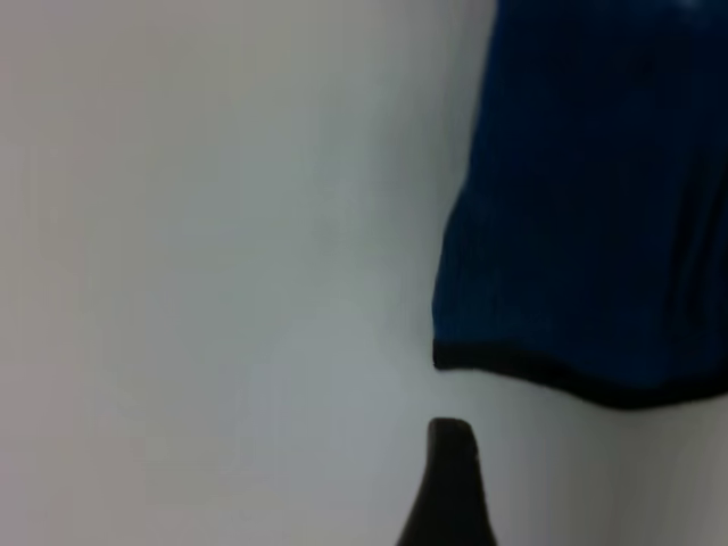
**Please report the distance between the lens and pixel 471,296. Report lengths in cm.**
Somewhere near 20.8 centimetres.

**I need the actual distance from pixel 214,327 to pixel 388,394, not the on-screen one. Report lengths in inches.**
Best guess: 2.4 inches.

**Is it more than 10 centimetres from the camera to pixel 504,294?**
yes

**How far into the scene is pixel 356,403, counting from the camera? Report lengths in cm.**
Estimated at 23.3 centimetres.

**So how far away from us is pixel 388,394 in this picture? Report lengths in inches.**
The camera is 9.1 inches from pixel 388,394.

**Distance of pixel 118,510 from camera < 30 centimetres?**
yes

